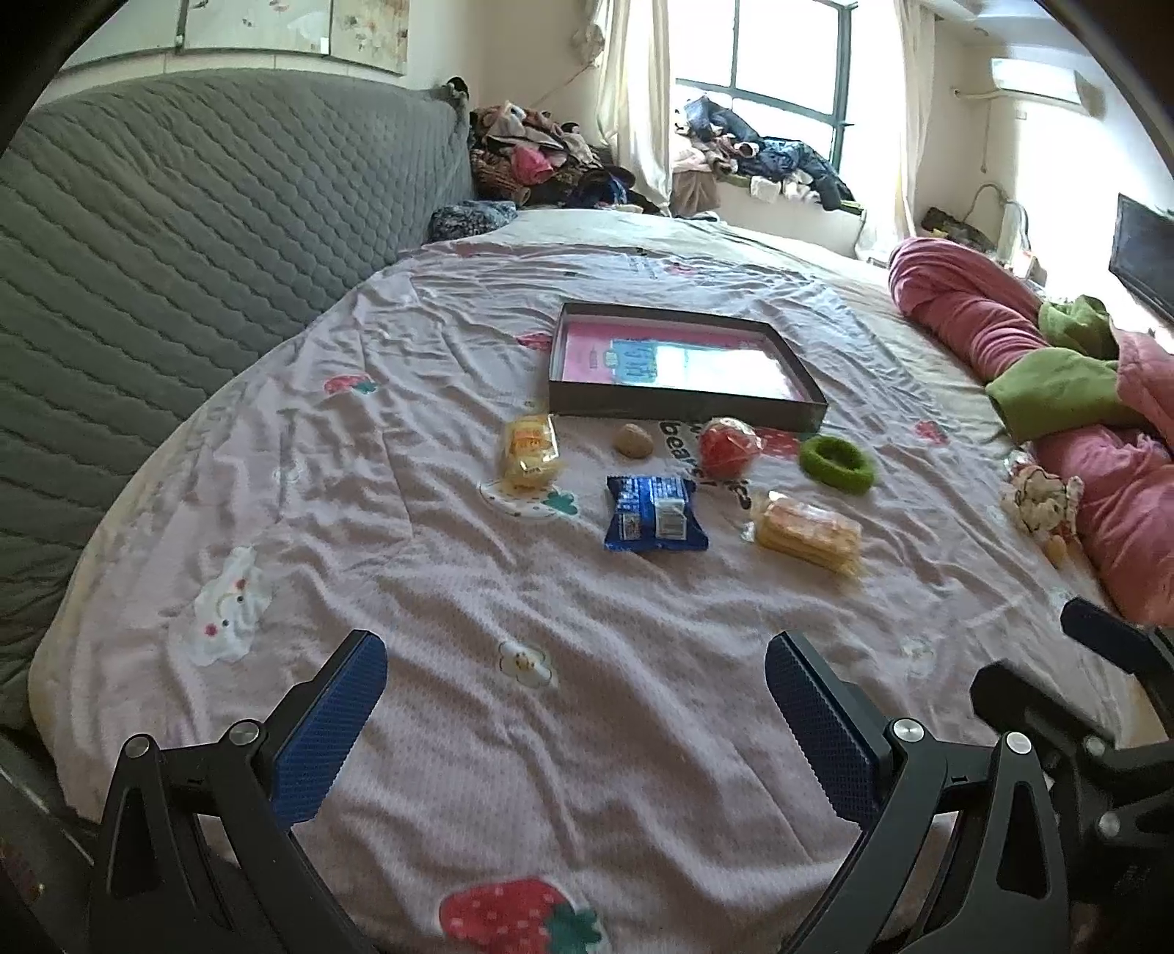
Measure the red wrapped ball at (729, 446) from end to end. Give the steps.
Actual size ≈ 5.3 cm
Edge pixels: (728, 417), (731, 480)
Size in pixels = sqrt((731 - 728)^2 + (480 - 417)^2) = 63 px
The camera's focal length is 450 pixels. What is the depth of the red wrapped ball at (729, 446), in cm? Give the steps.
Distance from the camera = focal length * actual size / size in pixels = 450 * 5.3 / 63 = 37.9 cm
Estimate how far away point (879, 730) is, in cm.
6.6
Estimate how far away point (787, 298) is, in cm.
76.1
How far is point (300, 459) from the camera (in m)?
0.374
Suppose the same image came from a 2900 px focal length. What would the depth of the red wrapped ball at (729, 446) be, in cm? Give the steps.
Distance from the camera = focal length * actual size / size in pixels = 2900 * 5.3 / 63 = 244.0 cm
